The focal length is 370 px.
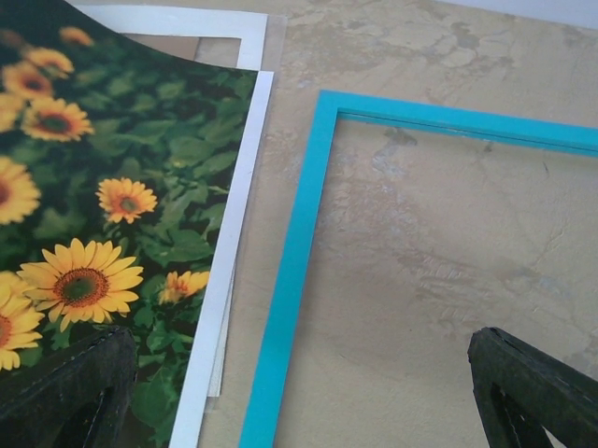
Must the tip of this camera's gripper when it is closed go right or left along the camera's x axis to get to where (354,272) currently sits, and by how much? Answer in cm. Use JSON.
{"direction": "right", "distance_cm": 4.1}

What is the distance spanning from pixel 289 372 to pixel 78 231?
19.1 centimetres

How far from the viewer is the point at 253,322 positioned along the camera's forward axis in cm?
25.7

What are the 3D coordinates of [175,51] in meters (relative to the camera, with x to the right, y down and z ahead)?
(-0.134, -0.184, 0.392)

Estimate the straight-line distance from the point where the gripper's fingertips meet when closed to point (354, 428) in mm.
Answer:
166

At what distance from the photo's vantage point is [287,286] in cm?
25.1

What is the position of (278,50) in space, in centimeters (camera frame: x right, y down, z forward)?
(-2.2, -18.5, 39.3)

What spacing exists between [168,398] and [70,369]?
0.19 metres

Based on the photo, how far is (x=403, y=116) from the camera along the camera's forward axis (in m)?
0.33

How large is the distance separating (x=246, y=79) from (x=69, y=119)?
0.546 feet

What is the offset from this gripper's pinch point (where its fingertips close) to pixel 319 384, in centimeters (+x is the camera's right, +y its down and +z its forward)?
(1.2, 7.3, 14.3)

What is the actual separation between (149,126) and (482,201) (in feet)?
1.00

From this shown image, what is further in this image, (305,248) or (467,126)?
(467,126)

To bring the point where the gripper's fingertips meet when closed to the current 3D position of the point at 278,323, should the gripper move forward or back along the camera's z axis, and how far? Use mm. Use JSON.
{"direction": "forward", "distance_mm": 144}

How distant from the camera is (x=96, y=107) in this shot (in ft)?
1.10

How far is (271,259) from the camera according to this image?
28.0 cm

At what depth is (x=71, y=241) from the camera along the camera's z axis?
0.896ft

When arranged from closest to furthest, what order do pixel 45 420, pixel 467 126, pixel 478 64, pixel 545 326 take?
pixel 45 420
pixel 545 326
pixel 467 126
pixel 478 64

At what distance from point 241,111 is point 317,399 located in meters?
0.26

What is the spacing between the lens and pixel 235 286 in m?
0.27

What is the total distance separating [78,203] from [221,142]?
12.8cm

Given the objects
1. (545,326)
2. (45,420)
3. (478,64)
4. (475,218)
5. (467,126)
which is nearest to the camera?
(45,420)

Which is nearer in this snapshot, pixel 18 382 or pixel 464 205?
pixel 18 382

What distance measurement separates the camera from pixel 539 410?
0.07 metres

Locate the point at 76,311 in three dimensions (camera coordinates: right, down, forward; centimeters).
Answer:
(-15.4, 6.1, 25.0)

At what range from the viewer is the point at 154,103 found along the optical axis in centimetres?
35.3
